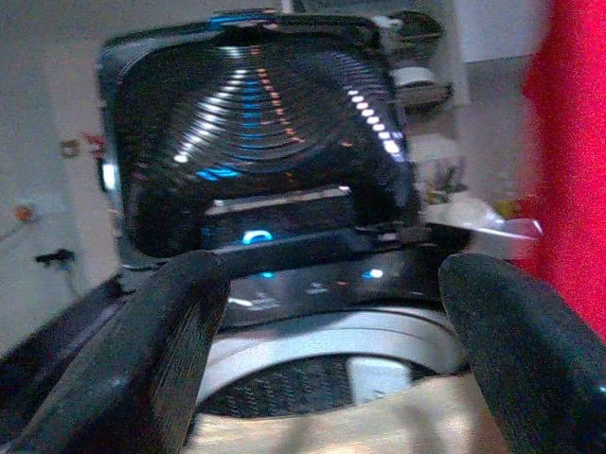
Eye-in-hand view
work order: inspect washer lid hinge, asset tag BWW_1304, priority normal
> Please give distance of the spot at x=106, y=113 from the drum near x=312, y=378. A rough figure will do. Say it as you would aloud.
Five hundred twenty millimetres.
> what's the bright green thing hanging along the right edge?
the thing along the right edge is actually bright red, not green.
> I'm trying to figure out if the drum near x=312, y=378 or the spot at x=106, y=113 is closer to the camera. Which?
The spot at x=106, y=113.
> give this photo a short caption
gripper facing an open top-loading washing machine
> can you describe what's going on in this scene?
a top-loading washing machine stands with its dark, glossy lid open, seen between two black gripper fingers. something pale or tan is across the bottom of the view, and there's a bright red thing along the right edge. behind the machine are pale walls and some shelves with blurry household items.
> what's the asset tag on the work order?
the asset tag is BWW_1304.
